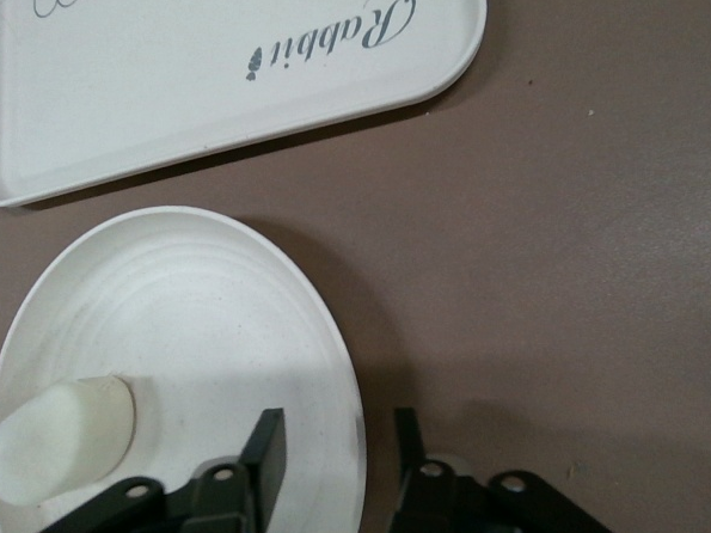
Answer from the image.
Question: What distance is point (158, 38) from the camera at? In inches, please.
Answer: Around 9.9 in.

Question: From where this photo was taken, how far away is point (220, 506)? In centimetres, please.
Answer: Around 10.2 cm.

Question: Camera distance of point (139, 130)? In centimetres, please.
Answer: Around 25.0 cm.

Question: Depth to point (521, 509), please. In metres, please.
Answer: Around 0.098 m.

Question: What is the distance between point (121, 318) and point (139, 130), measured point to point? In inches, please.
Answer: Around 3.9 in.

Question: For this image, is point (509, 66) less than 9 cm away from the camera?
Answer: No.

